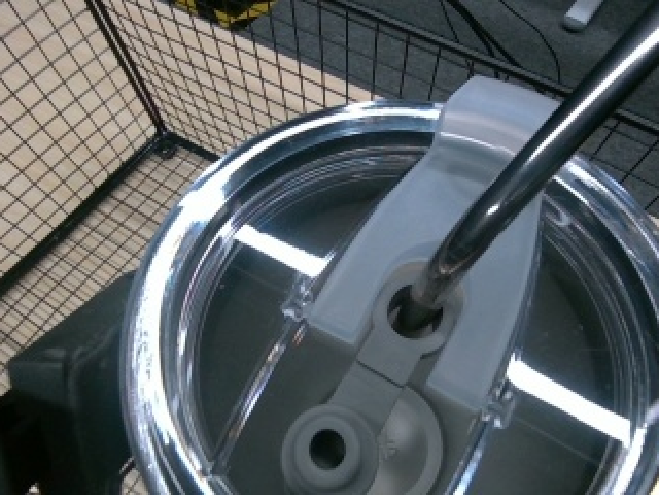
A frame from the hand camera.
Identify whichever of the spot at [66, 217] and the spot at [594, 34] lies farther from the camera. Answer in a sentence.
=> Of the spot at [66, 217] and the spot at [594, 34], the camera is farther from the spot at [594, 34].
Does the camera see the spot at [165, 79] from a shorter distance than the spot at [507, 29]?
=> Yes.
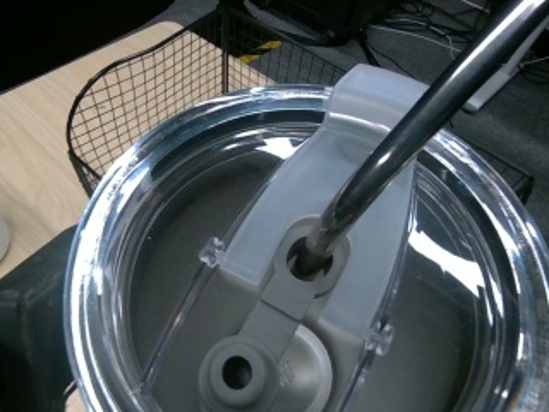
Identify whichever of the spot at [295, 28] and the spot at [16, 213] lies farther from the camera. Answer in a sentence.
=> Of the spot at [295, 28] and the spot at [16, 213], the camera is farther from the spot at [295, 28].
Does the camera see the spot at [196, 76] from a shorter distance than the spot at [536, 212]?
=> Yes.
